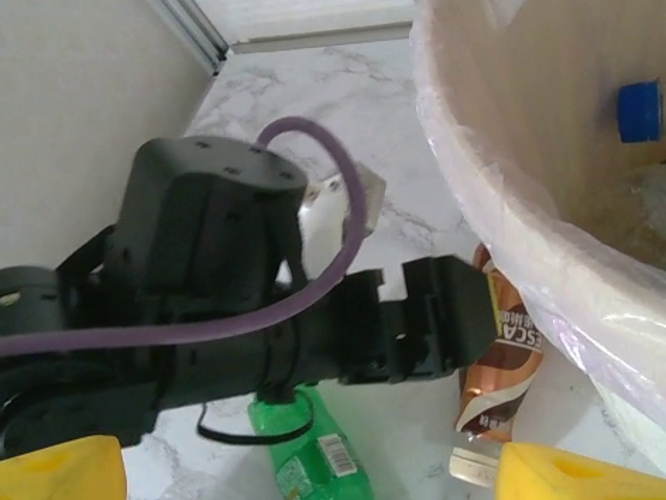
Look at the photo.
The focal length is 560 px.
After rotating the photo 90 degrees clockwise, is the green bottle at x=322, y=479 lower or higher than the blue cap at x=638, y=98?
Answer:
Higher.
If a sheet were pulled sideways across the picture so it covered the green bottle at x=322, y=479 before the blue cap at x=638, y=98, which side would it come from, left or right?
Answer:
Left.
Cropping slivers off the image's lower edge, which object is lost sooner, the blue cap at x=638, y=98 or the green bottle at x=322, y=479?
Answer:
The green bottle.
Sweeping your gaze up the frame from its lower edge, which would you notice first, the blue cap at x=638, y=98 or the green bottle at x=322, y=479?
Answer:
The green bottle.
